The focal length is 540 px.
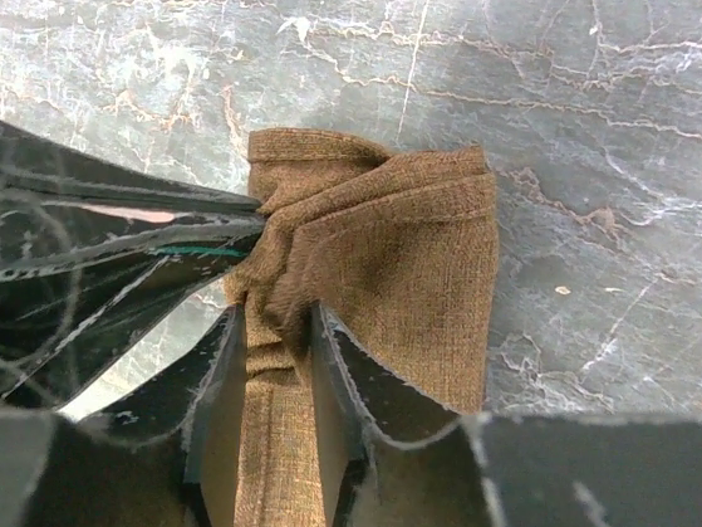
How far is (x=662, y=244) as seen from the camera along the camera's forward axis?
157 millimetres

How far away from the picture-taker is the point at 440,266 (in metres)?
0.164

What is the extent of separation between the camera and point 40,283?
0.100 metres

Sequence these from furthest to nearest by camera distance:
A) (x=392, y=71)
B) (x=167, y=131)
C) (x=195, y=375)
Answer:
(x=167, y=131)
(x=392, y=71)
(x=195, y=375)

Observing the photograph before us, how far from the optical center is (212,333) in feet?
0.384

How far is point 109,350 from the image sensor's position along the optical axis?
0.136 metres

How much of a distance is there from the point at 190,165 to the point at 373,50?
0.081 m

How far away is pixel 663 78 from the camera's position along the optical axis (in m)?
0.156

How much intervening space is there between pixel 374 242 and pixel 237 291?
0.139 ft

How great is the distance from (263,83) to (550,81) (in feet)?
0.315

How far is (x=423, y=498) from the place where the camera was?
0.040 metres

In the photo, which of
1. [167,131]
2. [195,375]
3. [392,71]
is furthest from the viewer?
[167,131]

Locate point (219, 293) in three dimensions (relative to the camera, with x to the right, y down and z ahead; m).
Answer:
(-0.051, 0.012, 0.204)

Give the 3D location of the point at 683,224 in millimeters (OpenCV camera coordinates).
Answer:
(87, -10, 155)

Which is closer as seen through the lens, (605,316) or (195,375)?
(195,375)

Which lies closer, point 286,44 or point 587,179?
point 587,179

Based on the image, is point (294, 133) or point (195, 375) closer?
point (195, 375)

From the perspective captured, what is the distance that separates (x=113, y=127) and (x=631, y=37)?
0.188 metres

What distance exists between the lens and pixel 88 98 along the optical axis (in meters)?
0.225

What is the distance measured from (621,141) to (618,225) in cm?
2.3

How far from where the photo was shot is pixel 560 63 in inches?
6.45

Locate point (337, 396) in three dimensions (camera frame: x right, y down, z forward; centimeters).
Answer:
(-0.2, 2.1, 8.6)

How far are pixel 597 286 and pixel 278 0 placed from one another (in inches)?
5.62
